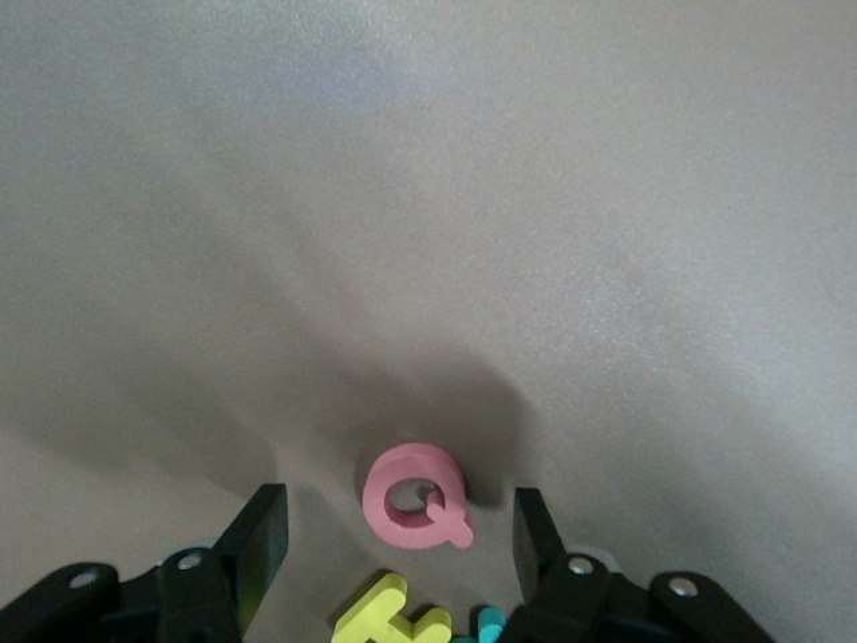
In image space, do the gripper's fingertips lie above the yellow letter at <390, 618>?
Yes

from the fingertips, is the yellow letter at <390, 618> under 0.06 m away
Yes

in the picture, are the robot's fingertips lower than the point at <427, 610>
No

